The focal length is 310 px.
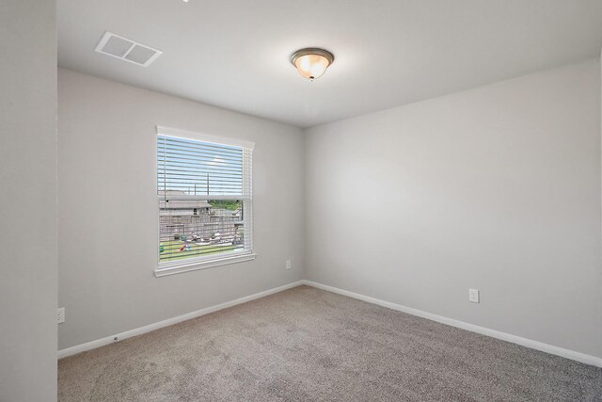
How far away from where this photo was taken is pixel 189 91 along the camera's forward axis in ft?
10.1

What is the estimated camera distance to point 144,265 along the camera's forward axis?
3.03 m

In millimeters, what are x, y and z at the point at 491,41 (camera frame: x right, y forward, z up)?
(1339, 2146, 1117)

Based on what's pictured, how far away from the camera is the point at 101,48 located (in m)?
2.20

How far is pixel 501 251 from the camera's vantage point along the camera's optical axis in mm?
2865

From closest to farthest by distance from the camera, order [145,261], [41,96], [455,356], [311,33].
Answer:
[41,96], [311,33], [455,356], [145,261]

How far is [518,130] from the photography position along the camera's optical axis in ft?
9.04

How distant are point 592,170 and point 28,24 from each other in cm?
359

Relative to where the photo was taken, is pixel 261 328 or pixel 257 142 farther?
pixel 257 142

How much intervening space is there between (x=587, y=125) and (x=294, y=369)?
3.01 m

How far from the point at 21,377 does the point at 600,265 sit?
359cm

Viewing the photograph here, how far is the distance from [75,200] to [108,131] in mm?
677

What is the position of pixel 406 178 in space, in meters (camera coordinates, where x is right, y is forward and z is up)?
(1.23, 3.55, 0.26)

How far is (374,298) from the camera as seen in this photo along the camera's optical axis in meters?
3.85

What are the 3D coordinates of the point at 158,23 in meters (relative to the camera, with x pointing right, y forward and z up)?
(-0.89, 1.91, 1.11)

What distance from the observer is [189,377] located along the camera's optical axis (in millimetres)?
2244

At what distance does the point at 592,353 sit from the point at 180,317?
12.1 feet

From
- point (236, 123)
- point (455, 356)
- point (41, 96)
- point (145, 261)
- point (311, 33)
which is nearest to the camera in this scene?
point (41, 96)

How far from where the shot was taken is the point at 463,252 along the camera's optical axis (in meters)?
3.11

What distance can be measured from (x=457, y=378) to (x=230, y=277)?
8.34 ft

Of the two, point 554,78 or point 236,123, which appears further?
point 236,123

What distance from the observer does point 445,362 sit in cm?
244

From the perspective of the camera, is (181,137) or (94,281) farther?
(181,137)
